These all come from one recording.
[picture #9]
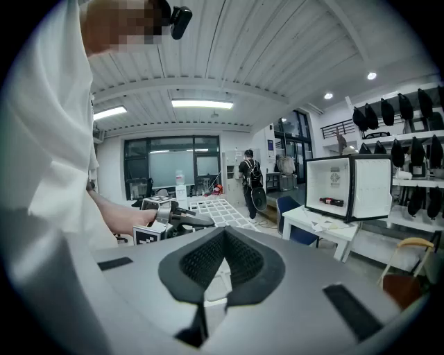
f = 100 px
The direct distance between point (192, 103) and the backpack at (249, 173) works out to 1.7 m.
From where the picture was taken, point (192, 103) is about 1.7 m away.
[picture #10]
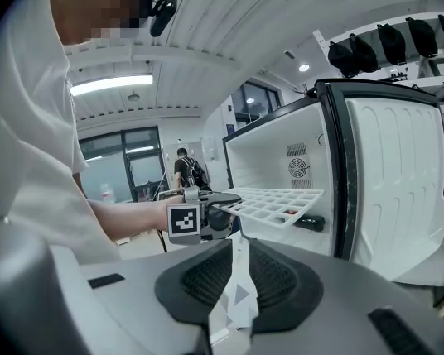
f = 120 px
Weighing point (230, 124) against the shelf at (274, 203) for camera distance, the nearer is the shelf at (274, 203).
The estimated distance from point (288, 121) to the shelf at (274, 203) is 0.2 m.
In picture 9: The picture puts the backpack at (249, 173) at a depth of 2.0 m.
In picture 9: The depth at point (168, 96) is 1.7 m.
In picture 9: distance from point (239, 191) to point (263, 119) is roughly 2.3 m
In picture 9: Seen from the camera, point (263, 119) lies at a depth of 2.9 m.
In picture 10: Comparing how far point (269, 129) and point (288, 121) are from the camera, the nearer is point (288, 121).
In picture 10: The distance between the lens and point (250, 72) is 1.7 m.
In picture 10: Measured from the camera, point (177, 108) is 3.0 m away.
